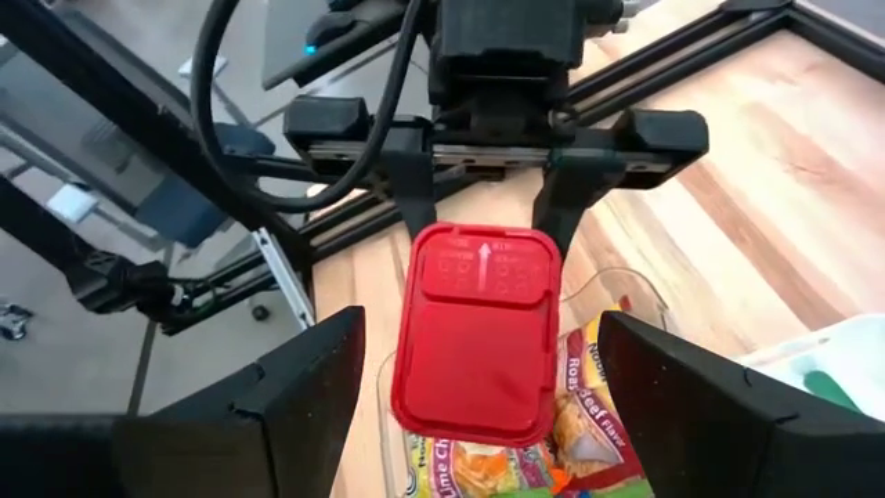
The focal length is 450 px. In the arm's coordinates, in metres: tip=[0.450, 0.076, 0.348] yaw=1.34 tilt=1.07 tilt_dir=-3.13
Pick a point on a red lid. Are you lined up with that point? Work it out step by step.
Red lid: pixel (477, 332)
Where the gripper would land if lowered straight down: (517, 367)
Gap right in the image ~ -0.010 m
Gap up in the image ~ 0.010 m
Image right, in the arm's axes = (cos(yaw), sin(yaw)) = (cos(1.34), sin(1.34)) = (0.229, 0.973)
Image up, in the arm's axes = (-sin(yaw), cos(yaw)) = (-0.973, 0.229)
Move = gap right * image right + gap up * image up = -0.010 * (0.229, 0.973) + 0.010 * (-0.973, 0.229) = (-0.012, -0.007) m
Goal = tip + move = (0.450, 0.076) + (-0.012, -0.007) = (0.438, 0.069) m
Length of the move = sqrt((-0.012)**2 + (-0.007)**2) = 0.014 m
Lined up (within 0.02 m)? 0.014 < 0.02, so yes
